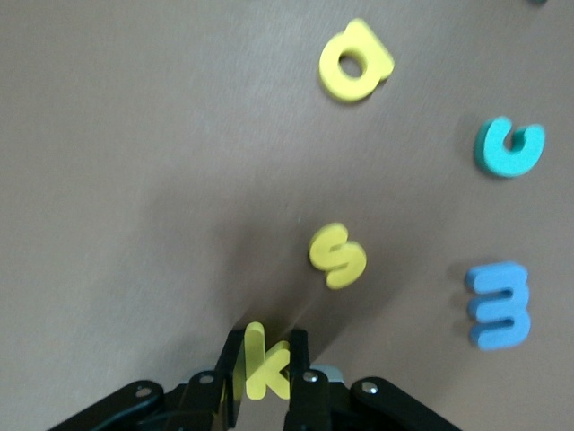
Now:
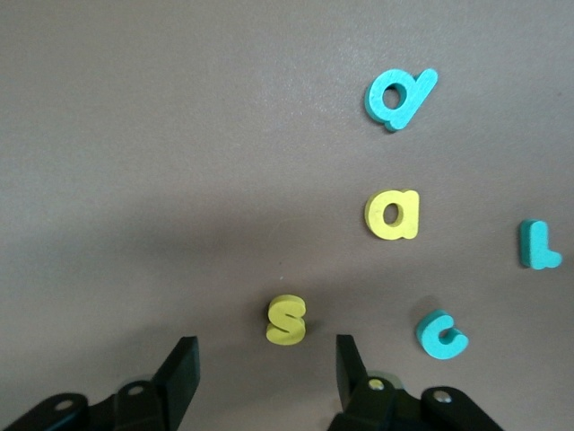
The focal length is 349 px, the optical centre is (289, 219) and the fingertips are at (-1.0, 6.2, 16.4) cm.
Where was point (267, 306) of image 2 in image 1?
[308, 255]
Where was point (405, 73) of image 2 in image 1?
out of view
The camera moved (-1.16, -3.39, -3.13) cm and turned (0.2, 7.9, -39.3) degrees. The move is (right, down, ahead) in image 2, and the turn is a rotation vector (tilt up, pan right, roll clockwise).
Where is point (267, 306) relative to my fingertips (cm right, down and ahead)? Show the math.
Match in image 1: (308, 255)
Lens distortion: small
Corrected for the turn = (308, 255) rotated by (-0.2, -7.9, 39.3) degrees = (236, 244)
Parallax in y = 244 - 306 = -62 px
Pixels from centre = 244 - 219 = 25 px
Depth = (focal length · move down - pixels from centre · move ahead) / parallax = (349 · (-3.39) - 25 · (-3.13)) / (-62) = (-1183.11 - (-78.25)) / (-62) = -1104.86 / (-62) = 17.8 cm
Right of the camera = (x - centre x) · depth / focal length = (267 - 289) · 17.8 / 349 = -1.1 cm
Down from the camera = (y - centre y) · depth / focal length = (306 - 219) · 17.8 / 349 = 4.4 cm
Offset = (right, down, depth) - fingertips = (-1.1, 4.4, 17.8) - (-1.0, 6.2, 16.4) = (-0.1, -1.8, 1.4) cm
Is that point where the fingertips would close? maybe
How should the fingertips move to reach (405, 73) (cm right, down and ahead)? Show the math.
Match in image 1: out of view, so can't triangulate
Depth ≈ 15.8 cm
Right of the camera = (x - centre x) · depth / focal length = (405 - 289) · 15.8 / 349 = 5.3 cm
Down from the camera = (y - centre y) · depth / focal length = (73 - 219) · 15.8 / 349 = -6.6 cm
Offset = (right, down, depth) - fingertips = (5.3, -6.6, 15.8) - (-1.0, 6.2, 16.4) = (6.3, -12.8, -0.6) cm
Is that point where the fingertips would close? no
